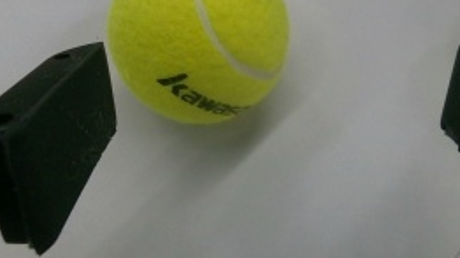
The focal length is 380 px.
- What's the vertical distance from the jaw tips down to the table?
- I'd estimate 2.4 inches.
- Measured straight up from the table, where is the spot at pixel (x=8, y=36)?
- Its height is 0.0 inches.
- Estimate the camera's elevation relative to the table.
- It's 6.1 inches up.
